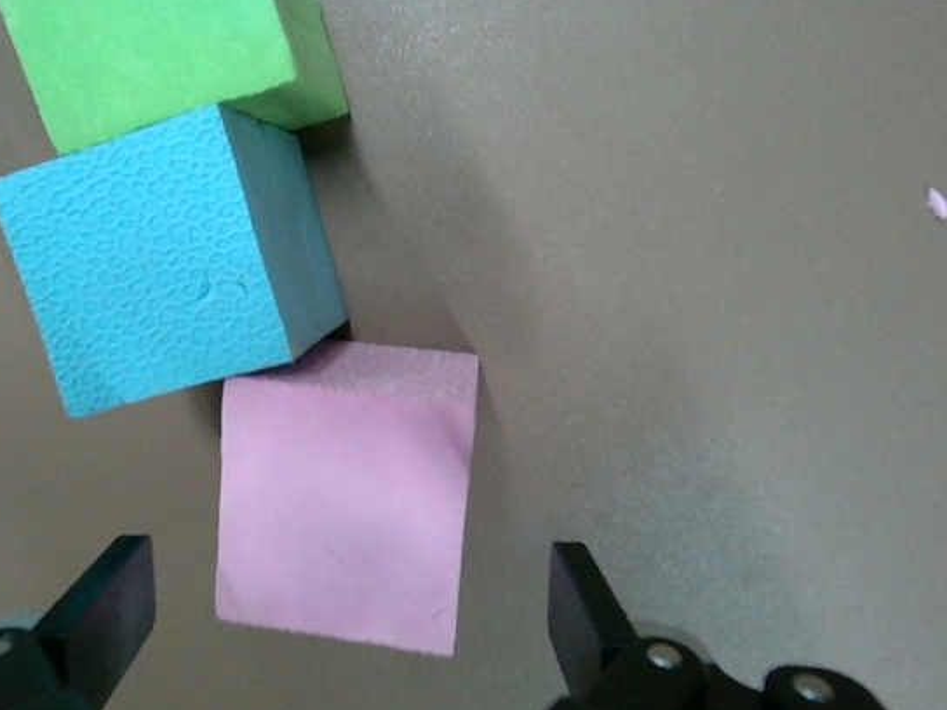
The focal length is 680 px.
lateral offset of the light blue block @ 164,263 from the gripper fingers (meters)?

Left by 0.042 m.

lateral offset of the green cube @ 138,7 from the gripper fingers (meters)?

Left by 0.045 m.

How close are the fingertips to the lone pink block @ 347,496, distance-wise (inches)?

~0.9 in.

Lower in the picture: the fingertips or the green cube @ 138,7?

The fingertips.

